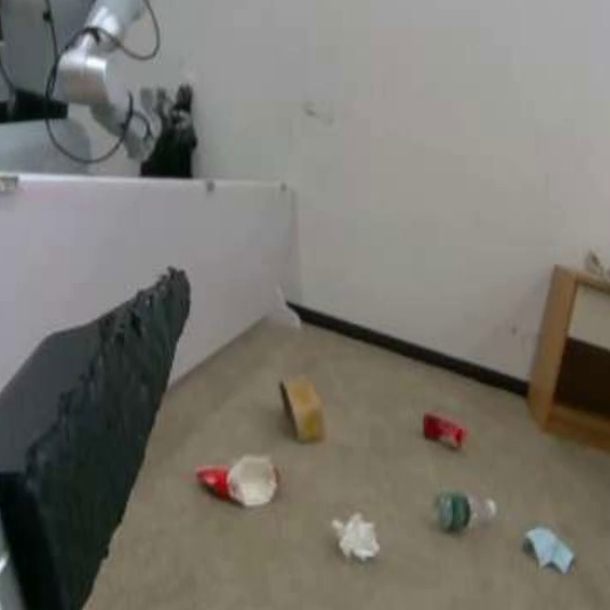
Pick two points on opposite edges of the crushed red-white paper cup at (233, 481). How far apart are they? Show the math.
True span ≈ 15.4 cm
Edge pixels: (200, 481), (277, 481)
Span in pixels = 277 - 200 = 77 px
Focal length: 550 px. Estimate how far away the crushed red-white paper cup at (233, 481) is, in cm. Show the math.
Distance from the camera = focal length × true span / span in pixels = 550 × 15.4 / 77 = 110.0 cm
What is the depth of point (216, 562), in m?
0.937
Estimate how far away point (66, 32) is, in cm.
142.0
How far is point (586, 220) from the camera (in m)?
2.192
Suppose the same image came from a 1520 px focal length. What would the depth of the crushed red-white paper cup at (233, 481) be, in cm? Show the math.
Distance from the camera = focal length × true span / span in pixels = 1520 × 15.4 / 77 = 304.0 cm
